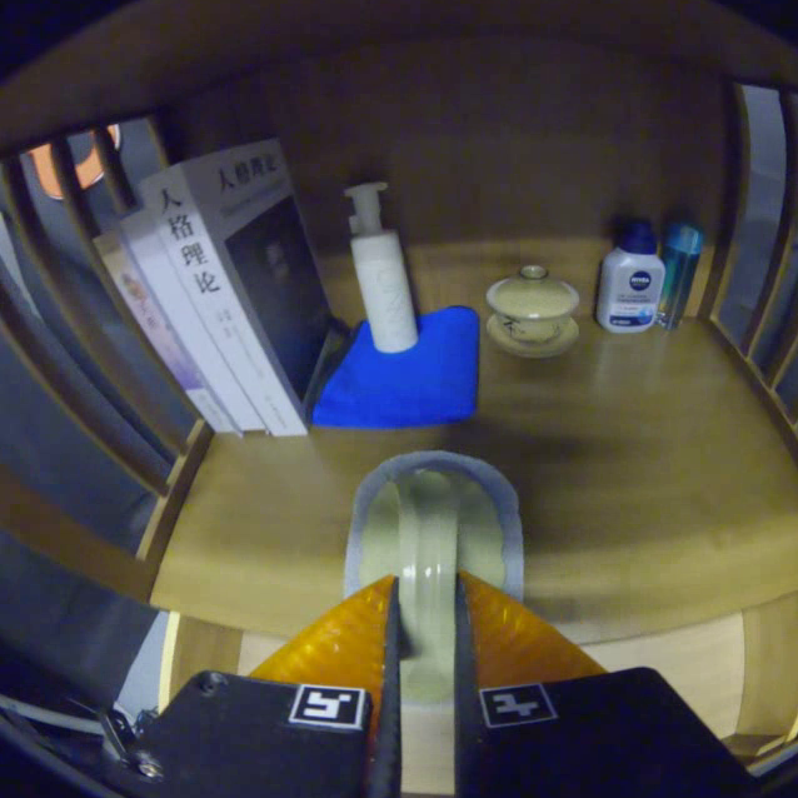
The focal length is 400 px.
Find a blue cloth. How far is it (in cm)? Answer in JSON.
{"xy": [412, 387], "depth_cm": 32.2}
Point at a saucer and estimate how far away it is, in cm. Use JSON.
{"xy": [534, 349], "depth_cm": 34.5}
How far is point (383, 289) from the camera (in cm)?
33.1
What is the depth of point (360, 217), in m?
0.293
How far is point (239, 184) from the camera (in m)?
0.200
